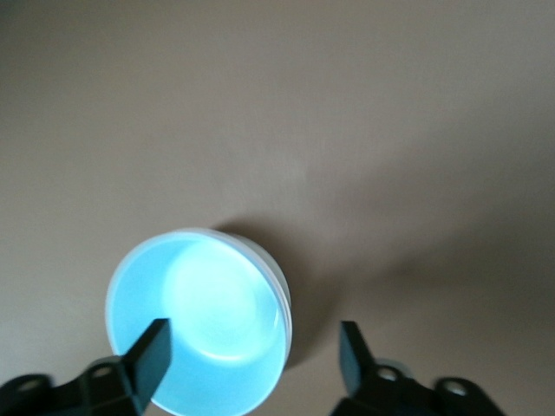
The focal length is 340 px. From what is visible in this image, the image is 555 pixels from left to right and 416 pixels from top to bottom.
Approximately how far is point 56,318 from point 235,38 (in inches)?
11.71

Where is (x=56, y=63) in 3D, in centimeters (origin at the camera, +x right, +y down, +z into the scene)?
(-19.5, -12.7, 29.0)

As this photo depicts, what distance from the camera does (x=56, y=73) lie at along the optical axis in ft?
0.956

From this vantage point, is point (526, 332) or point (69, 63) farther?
point (69, 63)

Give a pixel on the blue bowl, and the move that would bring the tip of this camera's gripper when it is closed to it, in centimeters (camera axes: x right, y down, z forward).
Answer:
(208, 326), offset (-4.3, 2.8, 8.8)

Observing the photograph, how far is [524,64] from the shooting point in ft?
0.658

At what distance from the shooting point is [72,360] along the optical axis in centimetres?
31.3

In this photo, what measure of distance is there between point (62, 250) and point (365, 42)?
0.307 m

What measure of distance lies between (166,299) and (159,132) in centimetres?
13.2

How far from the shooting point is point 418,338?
23.0 centimetres

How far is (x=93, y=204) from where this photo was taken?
292mm

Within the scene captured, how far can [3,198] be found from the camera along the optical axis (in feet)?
1.044

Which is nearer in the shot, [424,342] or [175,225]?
[424,342]

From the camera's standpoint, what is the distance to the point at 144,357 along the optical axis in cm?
12.2

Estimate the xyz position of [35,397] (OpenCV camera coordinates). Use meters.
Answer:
(-0.070, 0.054, 0.096)

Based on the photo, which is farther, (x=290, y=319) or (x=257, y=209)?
(x=257, y=209)

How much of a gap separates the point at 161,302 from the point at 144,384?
135mm

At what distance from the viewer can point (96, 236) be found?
0.293 metres
